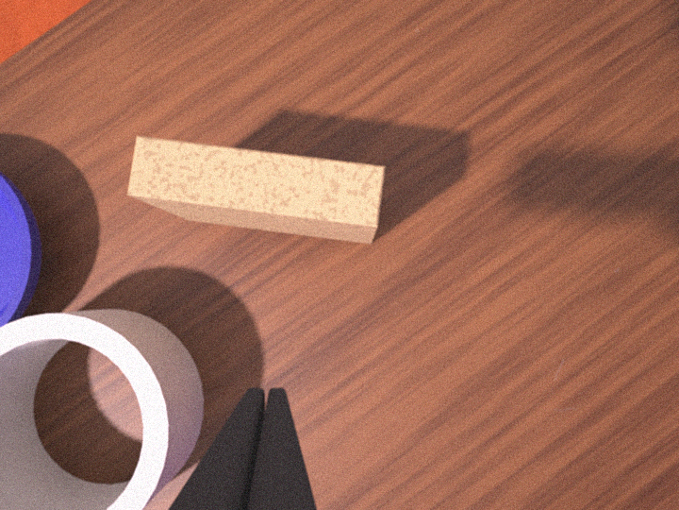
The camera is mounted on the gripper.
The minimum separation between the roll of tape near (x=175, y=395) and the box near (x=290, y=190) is 5.3 cm.
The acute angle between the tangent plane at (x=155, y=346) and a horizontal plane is 90 degrees.
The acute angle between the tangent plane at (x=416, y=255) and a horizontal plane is 0 degrees.
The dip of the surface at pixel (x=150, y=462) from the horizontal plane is 0 degrees.
